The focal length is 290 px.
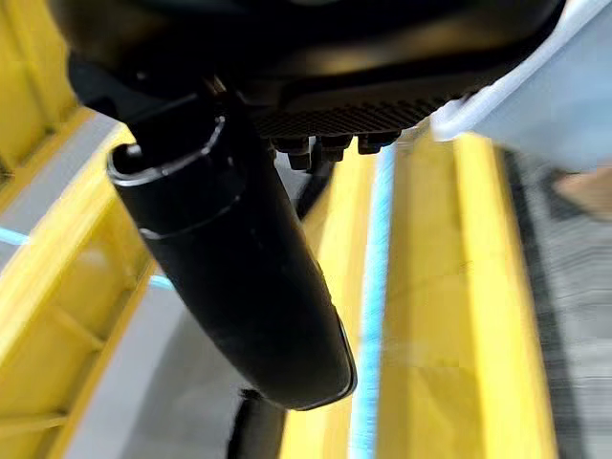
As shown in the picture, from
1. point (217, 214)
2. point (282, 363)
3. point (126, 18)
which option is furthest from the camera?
point (282, 363)

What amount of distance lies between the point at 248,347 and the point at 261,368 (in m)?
0.010

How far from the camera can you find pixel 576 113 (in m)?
0.464

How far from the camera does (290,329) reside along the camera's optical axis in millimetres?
87

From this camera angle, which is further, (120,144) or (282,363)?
(282,363)

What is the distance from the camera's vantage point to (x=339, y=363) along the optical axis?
0.101 m

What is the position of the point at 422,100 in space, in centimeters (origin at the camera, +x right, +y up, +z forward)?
(2.7, 3.2, 6.7)

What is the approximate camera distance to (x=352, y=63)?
0.057 meters

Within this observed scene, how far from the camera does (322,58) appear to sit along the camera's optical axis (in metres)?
0.056

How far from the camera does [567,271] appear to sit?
2.380 ft

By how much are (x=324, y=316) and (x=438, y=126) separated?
0.600 meters

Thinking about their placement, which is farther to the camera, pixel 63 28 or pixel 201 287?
pixel 201 287

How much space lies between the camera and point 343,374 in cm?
10.3

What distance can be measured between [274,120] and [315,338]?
66 mm

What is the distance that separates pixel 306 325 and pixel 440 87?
7.1 cm

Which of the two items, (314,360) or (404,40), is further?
(314,360)

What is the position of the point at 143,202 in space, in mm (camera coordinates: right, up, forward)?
(-36, 8, 64)

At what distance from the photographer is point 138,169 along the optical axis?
6.4 cm

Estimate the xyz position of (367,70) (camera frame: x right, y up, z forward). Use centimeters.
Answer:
(1.2, 3.4, 5.8)

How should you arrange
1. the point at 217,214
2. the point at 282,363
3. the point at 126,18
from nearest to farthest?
1. the point at 126,18
2. the point at 217,214
3. the point at 282,363

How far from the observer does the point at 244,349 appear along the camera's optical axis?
3.42 inches

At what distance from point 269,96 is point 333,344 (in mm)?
77

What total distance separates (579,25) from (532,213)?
63.4 centimetres
